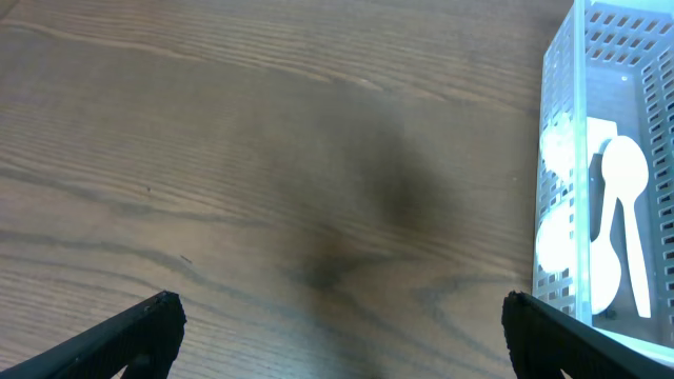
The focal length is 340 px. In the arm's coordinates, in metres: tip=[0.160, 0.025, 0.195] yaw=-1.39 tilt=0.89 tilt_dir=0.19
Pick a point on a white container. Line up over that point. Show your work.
White container: pixel (607, 95)
Spot straight below the gripper: (338, 336)
Offset right in the image ≈ 0.293 m
Offset up in the image ≈ 0.247 m
Image right, in the arm's axes = (cos(yaw), sin(yaw)) = (cos(-1.39), sin(-1.39)) = (0.180, -0.984)
Image up, in the arm's axes = (-sin(yaw), cos(yaw)) = (0.984, 0.180)
Move = offset right × image right + offset up × image up = 0.293 × (0.180, -0.984) + 0.247 × (0.984, 0.180) = (0.296, -0.244) m
Goal = tip + move = (0.160, 0.025) + (0.296, -0.244) = (0.456, -0.219) m
Distance to move = √(0.296² + (-0.244)²) = 0.384 m
Lined up already (within 0.02 m)? 0.384 ≥ 0.02, so no
